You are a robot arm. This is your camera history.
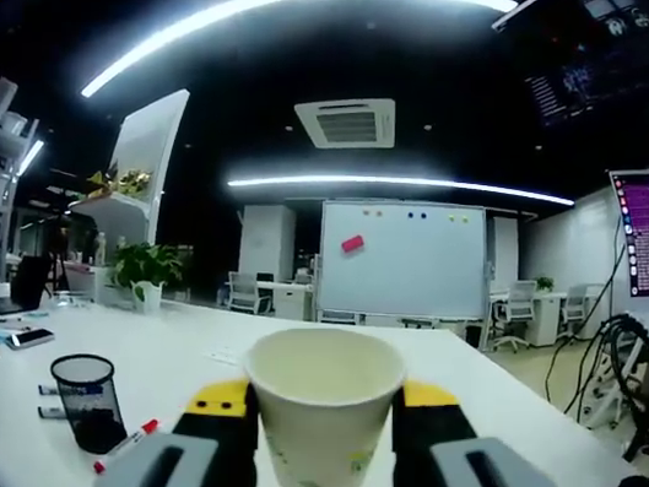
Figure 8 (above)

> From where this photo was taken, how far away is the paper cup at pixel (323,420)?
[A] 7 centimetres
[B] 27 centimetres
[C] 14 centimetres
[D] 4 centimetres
A
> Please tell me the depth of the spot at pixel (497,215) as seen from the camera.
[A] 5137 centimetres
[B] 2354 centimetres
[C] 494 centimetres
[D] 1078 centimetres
C
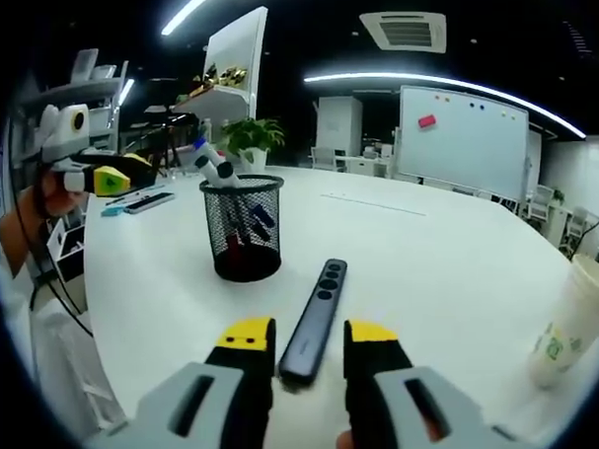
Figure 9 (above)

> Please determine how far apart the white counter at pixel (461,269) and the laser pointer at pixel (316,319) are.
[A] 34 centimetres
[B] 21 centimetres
B
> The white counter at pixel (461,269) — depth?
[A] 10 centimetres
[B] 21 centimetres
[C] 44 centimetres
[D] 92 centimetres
B
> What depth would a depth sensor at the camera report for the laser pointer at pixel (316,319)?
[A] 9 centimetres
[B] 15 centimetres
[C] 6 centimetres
B
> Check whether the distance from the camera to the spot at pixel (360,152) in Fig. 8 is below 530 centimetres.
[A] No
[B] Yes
B
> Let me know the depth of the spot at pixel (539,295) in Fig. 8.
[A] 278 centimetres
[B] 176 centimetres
A
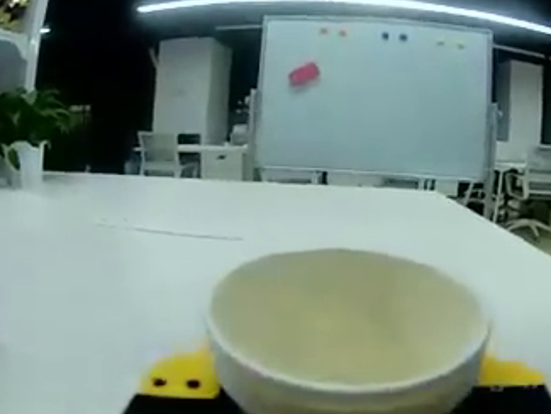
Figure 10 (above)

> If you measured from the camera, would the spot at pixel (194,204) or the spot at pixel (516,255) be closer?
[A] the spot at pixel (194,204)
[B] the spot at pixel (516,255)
B
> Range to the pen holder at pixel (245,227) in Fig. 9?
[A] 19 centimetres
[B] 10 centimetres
A
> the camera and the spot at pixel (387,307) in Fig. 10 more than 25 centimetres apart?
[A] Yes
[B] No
B
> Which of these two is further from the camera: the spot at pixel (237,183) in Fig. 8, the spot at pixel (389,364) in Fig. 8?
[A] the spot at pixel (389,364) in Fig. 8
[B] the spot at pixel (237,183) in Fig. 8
B
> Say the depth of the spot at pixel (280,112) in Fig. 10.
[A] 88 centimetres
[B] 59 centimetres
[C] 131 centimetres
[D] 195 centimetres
C
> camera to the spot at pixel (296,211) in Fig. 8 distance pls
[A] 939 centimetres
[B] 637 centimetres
B
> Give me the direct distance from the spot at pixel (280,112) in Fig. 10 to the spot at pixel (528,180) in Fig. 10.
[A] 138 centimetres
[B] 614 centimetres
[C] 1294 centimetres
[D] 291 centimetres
D
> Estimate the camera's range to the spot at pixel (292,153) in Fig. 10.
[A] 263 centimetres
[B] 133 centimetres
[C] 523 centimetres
B
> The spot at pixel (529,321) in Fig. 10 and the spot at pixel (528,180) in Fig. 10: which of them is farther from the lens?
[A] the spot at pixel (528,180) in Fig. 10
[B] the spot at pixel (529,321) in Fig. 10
A
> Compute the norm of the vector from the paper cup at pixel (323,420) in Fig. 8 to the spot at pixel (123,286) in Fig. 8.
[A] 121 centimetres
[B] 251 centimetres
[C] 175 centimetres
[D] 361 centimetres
A
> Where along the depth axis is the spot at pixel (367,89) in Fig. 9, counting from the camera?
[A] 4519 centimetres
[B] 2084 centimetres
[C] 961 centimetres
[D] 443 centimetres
D
